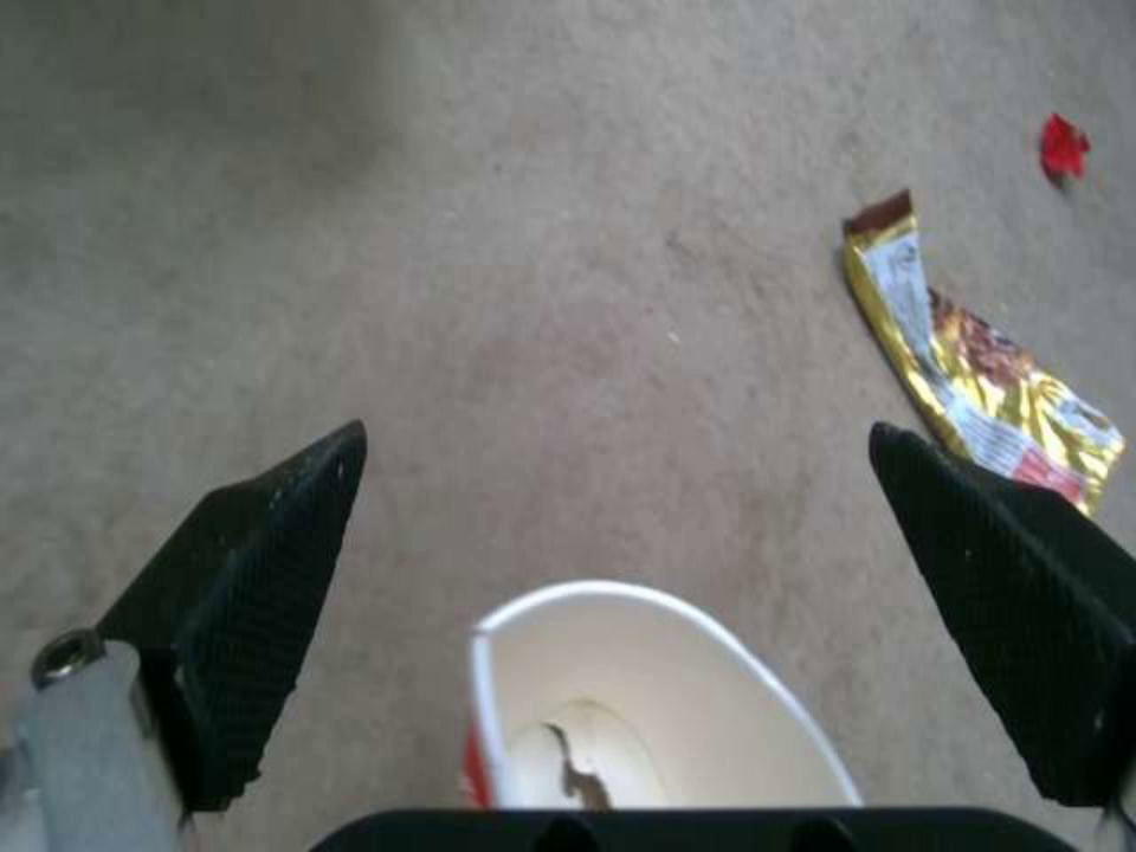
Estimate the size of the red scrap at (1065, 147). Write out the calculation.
True span: about 5.0 cm
Opposite edges: (1065, 120), (1065, 174)
Span in pixels = 174 - 120 = 54 px
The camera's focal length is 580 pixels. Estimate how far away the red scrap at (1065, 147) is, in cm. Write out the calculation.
Depth = focal length * true span / span in pixels = 580 * 5.0 / 54 = 53.7 cm
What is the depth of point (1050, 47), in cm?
64.4
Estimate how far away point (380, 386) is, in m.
0.241
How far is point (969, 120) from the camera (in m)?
0.516
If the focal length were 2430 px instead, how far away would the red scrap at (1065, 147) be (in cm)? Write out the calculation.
Depth = focal length * true span / span in pixels = 2430 * 5.0 / 54 = 225.0 cm
